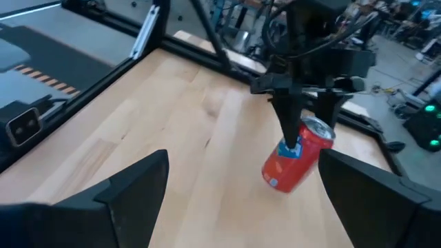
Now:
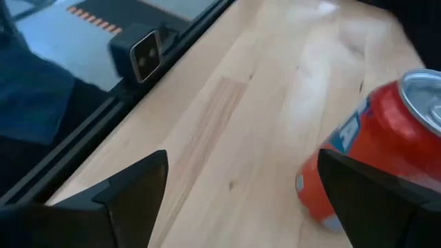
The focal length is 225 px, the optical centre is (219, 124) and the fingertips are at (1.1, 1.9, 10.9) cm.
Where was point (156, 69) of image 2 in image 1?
[36, 133]
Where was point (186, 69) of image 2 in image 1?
[67, 132]
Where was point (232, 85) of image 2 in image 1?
[105, 145]
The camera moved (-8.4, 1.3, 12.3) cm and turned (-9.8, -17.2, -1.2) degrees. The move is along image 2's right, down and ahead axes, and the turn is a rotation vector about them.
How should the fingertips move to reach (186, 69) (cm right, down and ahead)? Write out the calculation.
Match in image 1: (67, 132)
Lens distortion: small
Corrected for the turn = (67, 132) rotated by (9.8, 17.2, 1.2) degrees = (150, 92)
Shift in x = 150 − 186 = -36 px
Pixels from centre = 150 − 219 = -69 px
Depth = (focal length × move right − pixels from centre × move ahead) / shift = (225 × (-8.4) − (-69) × 12.3) / (-36) = (-1890 − (-848.7)) / (-36) = -1041.3 / (-36) = 28.9 cm
Right of the camera = (x − centre x) × depth / focal length = (186 − 219) × 28.9 / 225 = -4.2 cm
Down from the camera = (y − centre y) × depth / focal length = (69 − 124) × 28.9 / 225 = -7.1 cm
From the fingertips = (right, down, depth) − fingertips = (-4.2, -7.1, 28.9) − (1.1, 1.9, 10.9) = (-5.3, -9.0, 18.0) cm
Between the fingers? no
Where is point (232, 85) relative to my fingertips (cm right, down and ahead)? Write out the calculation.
Match in image 1: (105, 145)
Lens distortion: small
Corrected for the turn = (105, 145) rotated by (9.8, 17.2, 1.2) degrees = (181, 104)
Shift in x = 181 − 232 = -51 px
Pixels from centre = 181 − 219 = -38 px
Depth = (focal length × move right − pixels from centre × move ahead) / shift = (225 × (-8.4) − (-38) × 12.3) / (-51) = (-1890 − (-467.4)) / (-51) = -1422.6 / (-51) = 27.9 cm
Right of the camera = (x − centre x) × depth / focal length = (232 − 219) × 27.9 / 225 = 1.6 cm
Down from the camera = (y − centre y) × depth / focal length = (85 − 124) × 27.9 / 225 = -4.8 cm
From the fingertips = (right, down, depth) − fingertips = (1.6, -4.8, 27.9) − (1.1, 1.9, 10.9) = (0.5, -6.7, 17.0) cm
Between the fingers? no
